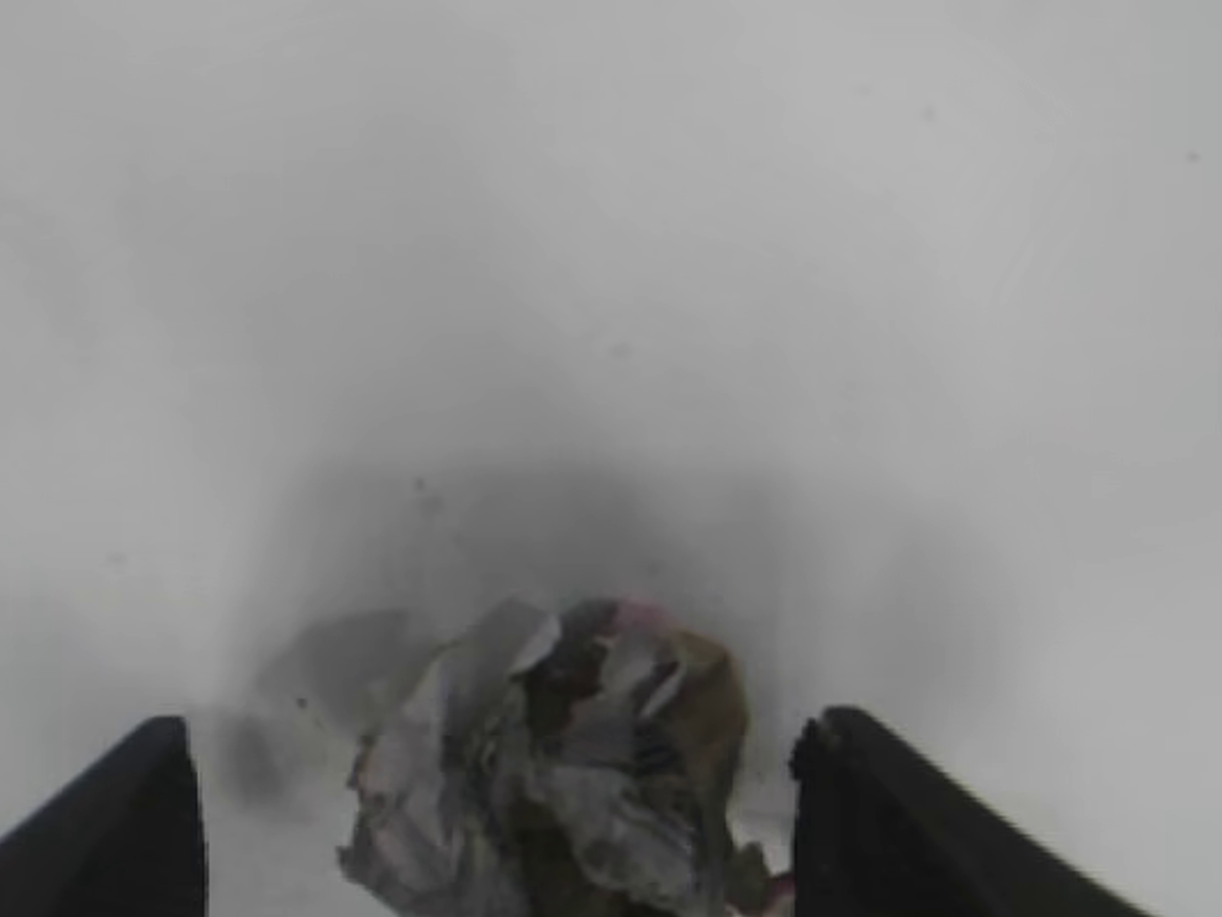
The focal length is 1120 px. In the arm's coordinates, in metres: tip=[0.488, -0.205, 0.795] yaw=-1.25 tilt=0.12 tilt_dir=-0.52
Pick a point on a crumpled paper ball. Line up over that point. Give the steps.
Crumpled paper ball: pixel (552, 840)
Where the gripper would land: (495, 744)
Gap right in the image ≈ 0.005 m
Gap up in the image ≈ -0.008 m
Image right, in the arm's axes = (cos(yaw), sin(yaw)) = (cos(-1.25), sin(-1.25)) = (0.315, -0.949)
Image up, in the arm's axes = (-sin(yaw), cos(yaw)) = (0.949, 0.315)
Move = gap right × image right + gap up × image up = 0.005 × (0.315, -0.949) + (-0.008) × (0.949, 0.315) = (-0.006, -0.007) m
Goal = tip + move = (0.488, -0.205) + (-0.006, -0.007) = (0.482, -0.212) m
Distance to move = √((-0.006)² + (-0.007)²) = 0.009 m
Lined up before moving (within 0.02 m)? 0.009 < 0.02, so yes
